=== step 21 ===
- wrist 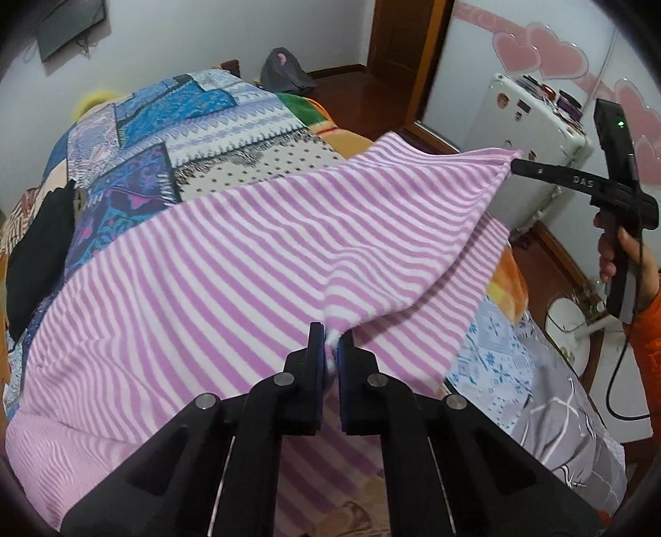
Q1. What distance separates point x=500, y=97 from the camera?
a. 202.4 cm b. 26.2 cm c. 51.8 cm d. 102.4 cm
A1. c

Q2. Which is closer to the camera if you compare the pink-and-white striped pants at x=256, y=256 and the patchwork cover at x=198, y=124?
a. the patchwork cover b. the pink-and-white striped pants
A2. b

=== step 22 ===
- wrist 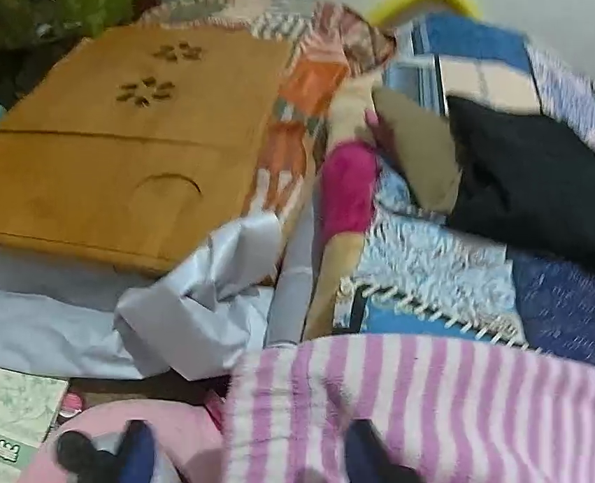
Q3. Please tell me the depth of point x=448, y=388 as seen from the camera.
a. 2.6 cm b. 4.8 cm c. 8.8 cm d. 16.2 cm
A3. d

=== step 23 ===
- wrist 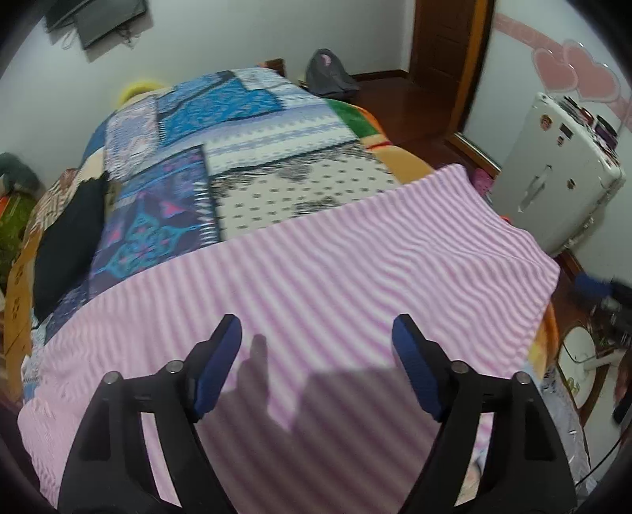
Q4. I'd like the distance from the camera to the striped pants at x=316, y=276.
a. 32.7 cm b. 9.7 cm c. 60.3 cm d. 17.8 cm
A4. d

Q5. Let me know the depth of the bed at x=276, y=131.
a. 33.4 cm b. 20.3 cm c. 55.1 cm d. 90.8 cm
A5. a

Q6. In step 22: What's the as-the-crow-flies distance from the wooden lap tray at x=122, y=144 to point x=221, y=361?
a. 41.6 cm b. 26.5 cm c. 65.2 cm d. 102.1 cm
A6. b

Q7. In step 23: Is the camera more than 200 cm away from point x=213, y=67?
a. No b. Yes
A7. a

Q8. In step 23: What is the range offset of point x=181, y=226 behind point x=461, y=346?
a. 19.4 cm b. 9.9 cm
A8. b

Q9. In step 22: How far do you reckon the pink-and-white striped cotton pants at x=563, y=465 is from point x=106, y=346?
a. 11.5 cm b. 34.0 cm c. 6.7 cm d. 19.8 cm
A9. b

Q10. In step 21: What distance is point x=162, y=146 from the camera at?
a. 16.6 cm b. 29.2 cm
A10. b

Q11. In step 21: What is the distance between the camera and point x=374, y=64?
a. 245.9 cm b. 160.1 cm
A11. b

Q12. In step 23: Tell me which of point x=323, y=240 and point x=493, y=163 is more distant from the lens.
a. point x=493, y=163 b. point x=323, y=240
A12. a

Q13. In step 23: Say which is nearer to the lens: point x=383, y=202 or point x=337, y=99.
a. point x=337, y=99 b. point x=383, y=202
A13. b

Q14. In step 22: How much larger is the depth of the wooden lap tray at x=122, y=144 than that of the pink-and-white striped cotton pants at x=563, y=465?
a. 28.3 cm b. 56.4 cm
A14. a

